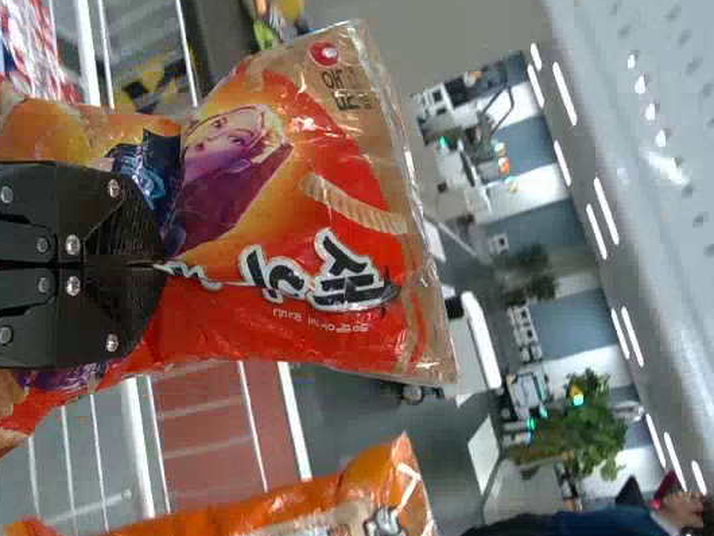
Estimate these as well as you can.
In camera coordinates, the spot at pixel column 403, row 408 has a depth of 153.4 inches.
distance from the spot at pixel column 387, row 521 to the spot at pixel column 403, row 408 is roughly 146.8 inches
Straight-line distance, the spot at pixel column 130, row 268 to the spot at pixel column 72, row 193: 1.1 inches.
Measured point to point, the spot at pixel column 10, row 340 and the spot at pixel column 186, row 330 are 2.4 inches apart.
